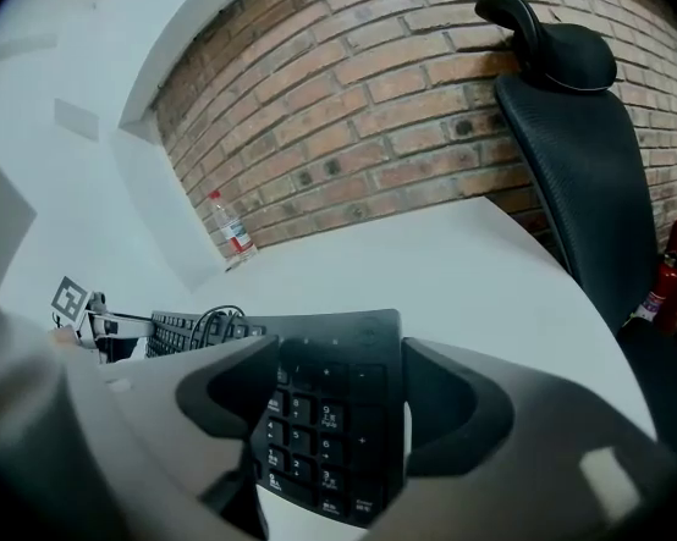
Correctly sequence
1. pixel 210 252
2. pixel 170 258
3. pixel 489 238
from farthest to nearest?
pixel 210 252, pixel 170 258, pixel 489 238

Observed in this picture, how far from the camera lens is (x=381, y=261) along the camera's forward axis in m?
0.28

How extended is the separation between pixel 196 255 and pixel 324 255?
1.860 ft

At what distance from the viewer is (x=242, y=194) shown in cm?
48.7

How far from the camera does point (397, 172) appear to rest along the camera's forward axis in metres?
0.35

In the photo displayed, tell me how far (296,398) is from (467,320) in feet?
0.49

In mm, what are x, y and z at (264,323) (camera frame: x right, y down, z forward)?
(-53, 38, 127)

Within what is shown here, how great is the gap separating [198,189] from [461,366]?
0.78m

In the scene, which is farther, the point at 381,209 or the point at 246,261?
the point at 246,261

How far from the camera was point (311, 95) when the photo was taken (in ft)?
0.95

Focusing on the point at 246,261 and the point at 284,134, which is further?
the point at 246,261

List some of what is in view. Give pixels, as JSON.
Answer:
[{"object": "chair", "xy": [573, 150]}]

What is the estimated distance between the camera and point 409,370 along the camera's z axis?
8.8 centimetres

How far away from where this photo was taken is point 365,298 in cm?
22.6

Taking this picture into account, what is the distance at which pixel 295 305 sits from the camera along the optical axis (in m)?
0.27

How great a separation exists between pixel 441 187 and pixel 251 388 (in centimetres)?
43.2

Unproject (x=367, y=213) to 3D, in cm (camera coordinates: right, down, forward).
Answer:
(6.8, -13.5, 42.0)

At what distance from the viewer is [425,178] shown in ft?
1.10
